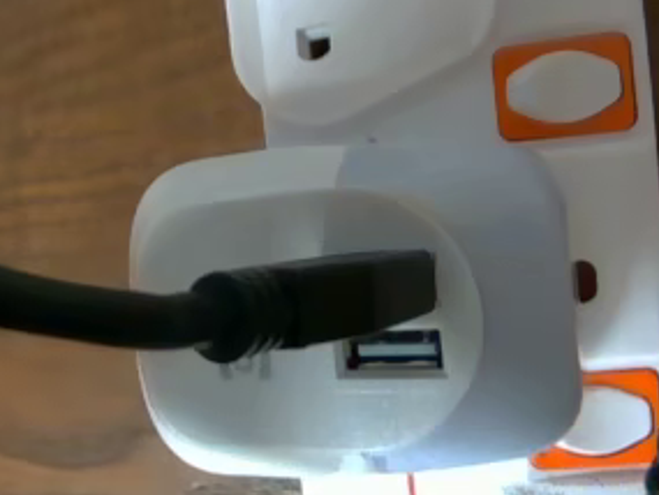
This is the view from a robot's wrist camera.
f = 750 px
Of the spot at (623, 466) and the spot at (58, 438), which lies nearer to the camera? spot at (623, 466)
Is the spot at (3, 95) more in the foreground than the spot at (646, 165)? No
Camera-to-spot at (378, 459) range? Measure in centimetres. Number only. 10.3
